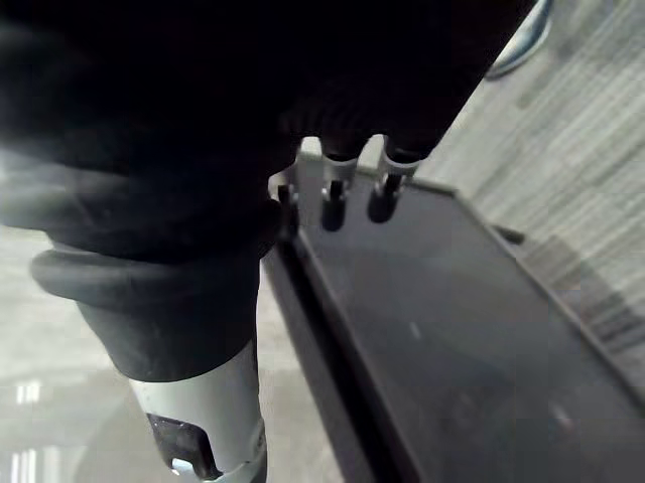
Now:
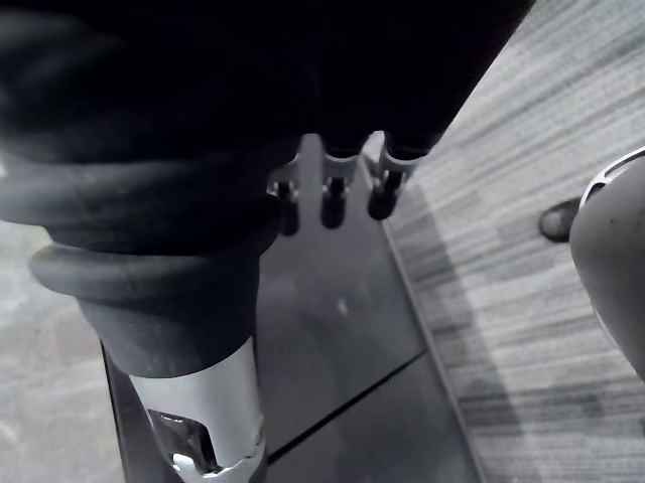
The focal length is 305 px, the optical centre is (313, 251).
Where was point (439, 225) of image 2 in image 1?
[592, 265]
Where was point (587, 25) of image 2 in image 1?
out of view
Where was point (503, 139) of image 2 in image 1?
[638, 152]
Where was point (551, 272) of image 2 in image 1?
out of view
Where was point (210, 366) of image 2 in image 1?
on the gripper
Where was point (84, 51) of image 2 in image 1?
on the gripper
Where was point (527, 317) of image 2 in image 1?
out of view
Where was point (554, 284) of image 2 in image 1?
out of view
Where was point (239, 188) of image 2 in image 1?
on the gripper
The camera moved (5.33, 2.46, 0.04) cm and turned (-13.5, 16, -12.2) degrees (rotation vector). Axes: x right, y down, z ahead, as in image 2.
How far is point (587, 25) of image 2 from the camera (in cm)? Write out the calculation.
Same point in image 1: out of view, so can't triangulate
Depth by eye ≈ 44.8 cm
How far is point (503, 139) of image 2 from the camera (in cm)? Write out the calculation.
Same point in image 1: (638, 152)
Lens distortion: too large to triangulate
Depth by eye ≈ 53.1 cm
